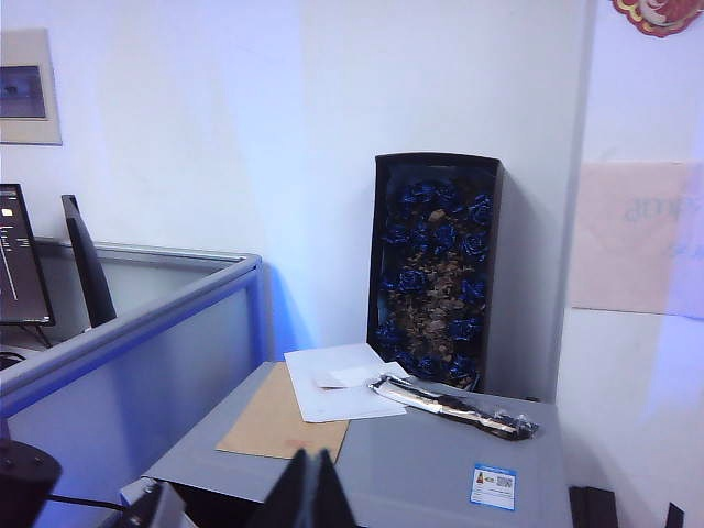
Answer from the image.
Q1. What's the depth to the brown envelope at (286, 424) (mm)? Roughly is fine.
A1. 642 millimetres, roughly.

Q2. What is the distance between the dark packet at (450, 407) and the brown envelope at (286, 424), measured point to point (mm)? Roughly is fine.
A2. About 216 millimetres.

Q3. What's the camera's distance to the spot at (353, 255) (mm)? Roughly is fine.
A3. About 1042 millimetres from the camera.

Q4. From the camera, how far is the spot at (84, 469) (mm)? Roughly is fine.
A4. About 675 millimetres from the camera.

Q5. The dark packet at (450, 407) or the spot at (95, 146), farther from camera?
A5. Farther: the spot at (95, 146)

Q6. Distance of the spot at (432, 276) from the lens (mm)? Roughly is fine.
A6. 902 millimetres or so.

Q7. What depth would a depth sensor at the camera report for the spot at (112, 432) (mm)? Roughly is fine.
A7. The spot at (112, 432) sits about 722 millimetres away.

